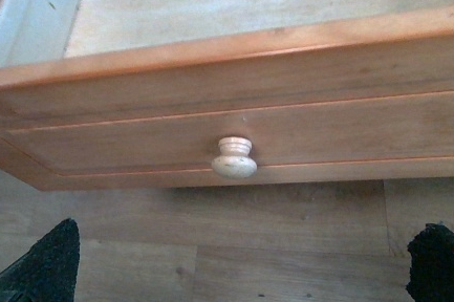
To find the drawer at pixel (348, 27) in a copy of this photo flipped top-to-bottom, should you look on the left or right?
Answer: right
On which side should I place a label so it sits over the drawer at pixel (348, 27), left or right?
Answer: right
